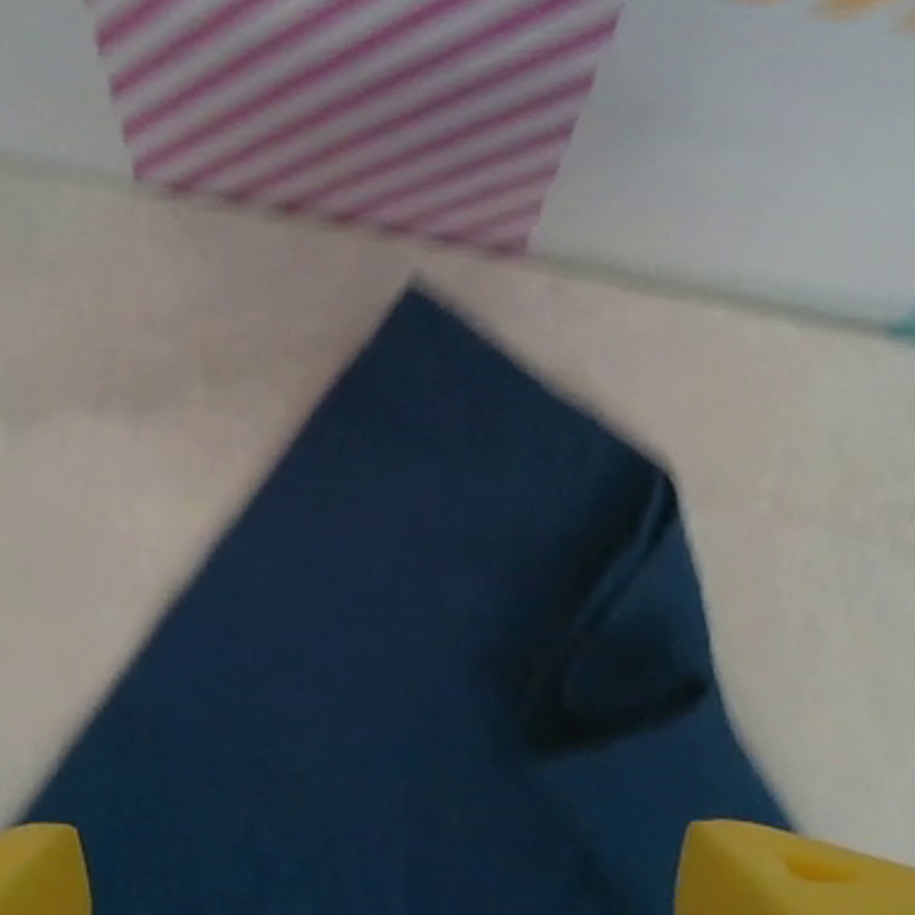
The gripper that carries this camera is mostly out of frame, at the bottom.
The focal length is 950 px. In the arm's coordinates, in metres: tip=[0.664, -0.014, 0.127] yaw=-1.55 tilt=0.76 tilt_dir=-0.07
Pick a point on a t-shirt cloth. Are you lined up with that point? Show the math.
T-shirt cloth: at (390, 784)
Spot straight below the gripper: (336, 846)
Offset right in the picture ≈ 0.010 m
Offset up in the picture ≈ 0.012 m
Picture right, in the arm's axes = (cos(yaw), sin(yaw)) = (cos(-1.55), sin(-1.55)) = (0.021, -1.000)
Picture up, in the arm's axes = (-sin(yaw), cos(yaw)) = (1.000, 0.021)
Move = offset right × picture right + offset up × picture up = 0.010 × (0.021, -1.000) + 0.012 × (1.000, 0.021) = (0.012, -0.010) m
Goal = tip + move = (0.664, -0.014) + (0.012, -0.010) = (0.676, -0.024) m
Length of the move = √(0.012² + (-0.010)²) = 0.016 m
Lined up (within 0.02 m)? 0.016 < 0.02, so yes
